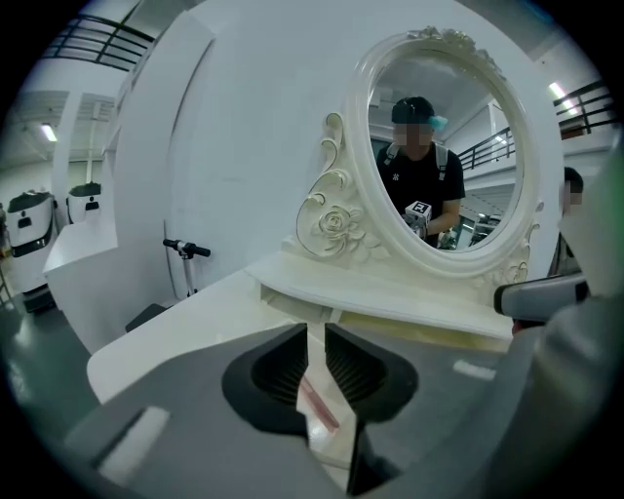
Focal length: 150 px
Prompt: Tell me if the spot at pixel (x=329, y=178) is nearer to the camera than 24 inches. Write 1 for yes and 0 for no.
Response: 1

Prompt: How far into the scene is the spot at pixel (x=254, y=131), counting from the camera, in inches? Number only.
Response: 12.7

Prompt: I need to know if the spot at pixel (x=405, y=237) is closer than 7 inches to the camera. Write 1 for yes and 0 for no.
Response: 0

